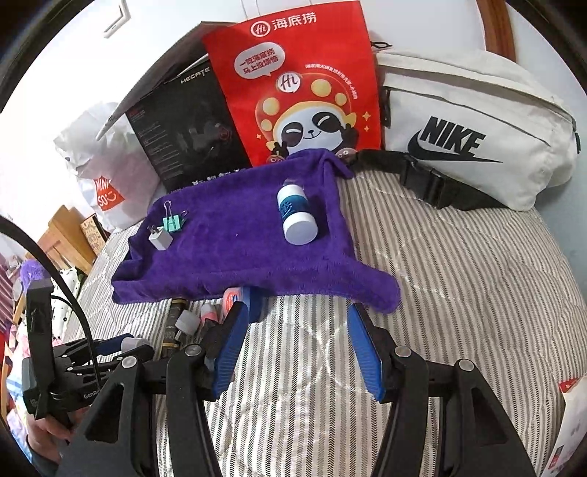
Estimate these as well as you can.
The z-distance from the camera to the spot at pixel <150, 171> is 38.5 centimetres.
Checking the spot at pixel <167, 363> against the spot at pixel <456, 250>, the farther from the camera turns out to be the spot at pixel <456, 250>.
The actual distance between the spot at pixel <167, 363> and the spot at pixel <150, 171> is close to 46.2 centimetres.
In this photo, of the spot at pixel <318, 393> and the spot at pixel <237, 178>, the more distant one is the spot at pixel <237, 178>.
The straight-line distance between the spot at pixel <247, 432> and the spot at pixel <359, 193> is 30.5 centimetres.
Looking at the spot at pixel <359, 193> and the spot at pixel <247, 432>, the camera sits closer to the spot at pixel <247, 432>.
